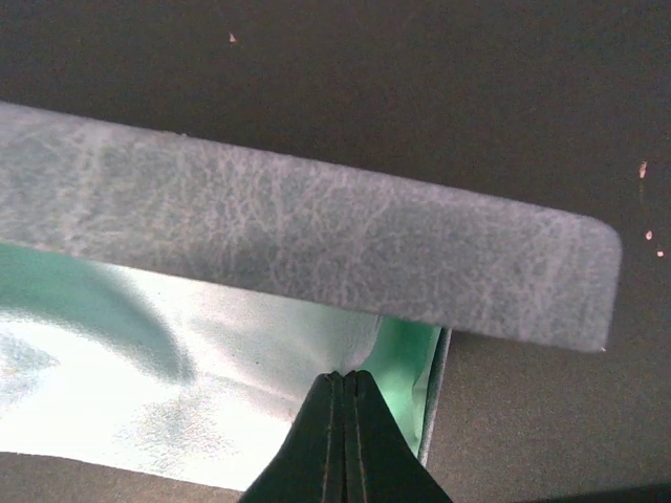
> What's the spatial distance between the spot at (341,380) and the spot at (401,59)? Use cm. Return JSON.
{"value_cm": 9.9}
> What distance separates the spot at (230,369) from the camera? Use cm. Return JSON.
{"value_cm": 12.2}
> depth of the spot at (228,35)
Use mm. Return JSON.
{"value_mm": 128}
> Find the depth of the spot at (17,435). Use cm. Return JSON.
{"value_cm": 12.9}
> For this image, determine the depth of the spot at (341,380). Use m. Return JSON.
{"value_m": 0.087}
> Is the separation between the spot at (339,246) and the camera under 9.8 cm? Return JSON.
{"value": true}
